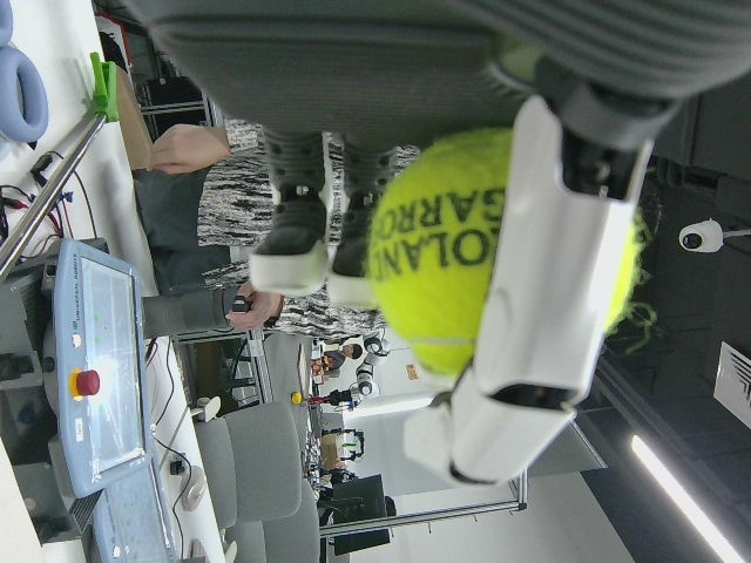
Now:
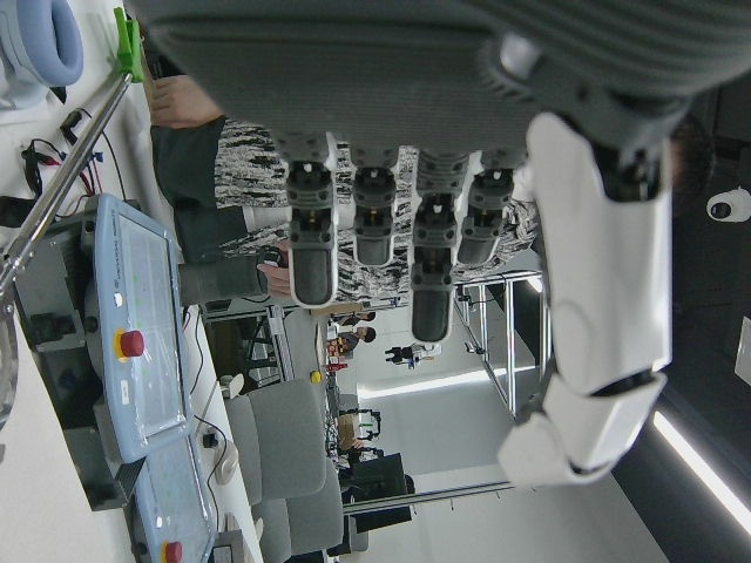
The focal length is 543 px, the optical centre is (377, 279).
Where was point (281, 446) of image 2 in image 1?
[256, 468]
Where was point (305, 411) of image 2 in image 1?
[282, 433]
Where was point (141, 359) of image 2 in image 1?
[98, 396]
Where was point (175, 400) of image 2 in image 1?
[134, 433]
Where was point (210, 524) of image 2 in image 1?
[173, 552]
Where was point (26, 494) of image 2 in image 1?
out of view
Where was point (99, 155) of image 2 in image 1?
[69, 195]
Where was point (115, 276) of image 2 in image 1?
[74, 317]
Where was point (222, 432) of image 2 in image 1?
[188, 459]
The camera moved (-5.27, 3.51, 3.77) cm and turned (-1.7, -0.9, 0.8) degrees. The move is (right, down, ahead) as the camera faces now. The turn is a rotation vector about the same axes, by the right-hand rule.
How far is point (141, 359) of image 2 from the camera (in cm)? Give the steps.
In image 1: (98, 396)
Lens distortion: small
Without the rotation = (98, 396) rotated by (1.7, 0.9, -0.8) degrees = (112, 382)
Shift in x = 112 − 141 = -29 px
Pixels from centre = 112 − 377 = -265 px
Depth = (focal length × move right − pixels from centre × move ahead) ÷ shift = (543 × (-5.27) − (-265) × 3.77) ÷ (-29) = (-2861.61 − (-999.05)) ÷ (-29) = -1862.56 ÷ (-29) = 64.2 cm
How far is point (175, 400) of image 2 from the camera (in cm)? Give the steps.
In image 1: (134, 433)
Lens distortion: small
Without the rotation = (134, 433) rotated by (1.7, 0.9, -0.8) degrees = (148, 418)
Shift in x = 148 − 175 = -27 px
Pixels from centre = 148 − 377 = -229 px
Depth = (focal length × move right − pixels from centre × move ahead) ÷ shift = (543 × (-5.27) − (-229) × 3.77) ÷ (-27) = (-2861.61 − (-863.33)) ÷ (-27) = -1998.28 ÷ (-27) = 74.0 cm
